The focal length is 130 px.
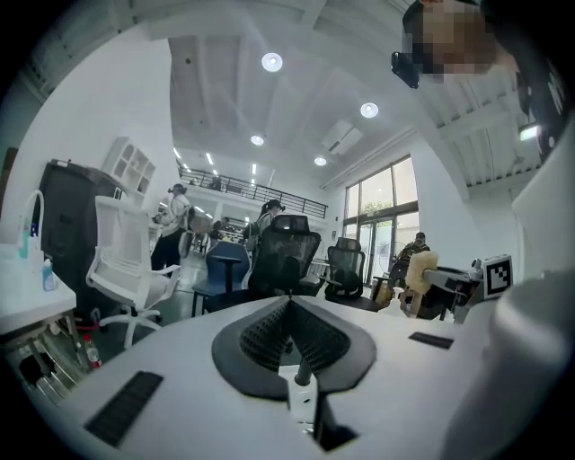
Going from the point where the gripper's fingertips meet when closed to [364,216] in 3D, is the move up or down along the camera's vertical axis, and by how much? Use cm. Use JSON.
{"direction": "up", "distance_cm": 45.9}

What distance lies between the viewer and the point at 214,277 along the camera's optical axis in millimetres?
1078

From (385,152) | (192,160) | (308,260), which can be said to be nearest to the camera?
(308,260)

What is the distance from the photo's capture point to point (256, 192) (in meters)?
6.042

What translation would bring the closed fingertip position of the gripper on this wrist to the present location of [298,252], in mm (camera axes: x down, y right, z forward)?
(145, 72, 935)

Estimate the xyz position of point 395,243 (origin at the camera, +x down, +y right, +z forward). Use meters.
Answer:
(0.463, 3.185, 3.419)

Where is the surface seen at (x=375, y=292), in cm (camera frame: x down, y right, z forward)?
(72.0, 95.7, 127.3)

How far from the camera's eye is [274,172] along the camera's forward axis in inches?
245.95

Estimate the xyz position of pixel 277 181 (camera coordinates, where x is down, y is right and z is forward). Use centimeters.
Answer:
(-215.7, -53.3, 622.7)

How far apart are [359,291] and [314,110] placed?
16.785 feet

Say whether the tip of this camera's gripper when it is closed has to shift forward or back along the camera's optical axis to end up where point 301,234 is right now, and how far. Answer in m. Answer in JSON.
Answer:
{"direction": "forward", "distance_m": 0.985}

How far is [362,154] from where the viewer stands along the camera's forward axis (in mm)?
4543

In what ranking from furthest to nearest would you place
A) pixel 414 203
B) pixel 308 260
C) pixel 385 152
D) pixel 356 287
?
pixel 385 152 → pixel 414 203 → pixel 356 287 → pixel 308 260

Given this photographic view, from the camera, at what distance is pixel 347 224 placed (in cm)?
568.9

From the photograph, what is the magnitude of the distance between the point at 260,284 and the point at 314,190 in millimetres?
6280

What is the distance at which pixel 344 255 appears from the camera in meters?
1.573

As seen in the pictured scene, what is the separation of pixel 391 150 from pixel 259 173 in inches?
216.36

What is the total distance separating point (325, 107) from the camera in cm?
340.5

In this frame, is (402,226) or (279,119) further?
(279,119)

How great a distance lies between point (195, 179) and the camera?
5131 mm

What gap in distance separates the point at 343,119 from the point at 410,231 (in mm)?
4048

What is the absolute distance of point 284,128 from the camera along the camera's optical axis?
4.441 m

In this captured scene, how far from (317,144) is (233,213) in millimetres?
4450

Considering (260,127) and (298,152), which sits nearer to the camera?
(260,127)

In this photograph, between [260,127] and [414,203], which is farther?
[260,127]

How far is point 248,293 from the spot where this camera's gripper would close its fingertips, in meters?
0.985

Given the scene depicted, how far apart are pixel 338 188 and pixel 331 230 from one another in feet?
7.022
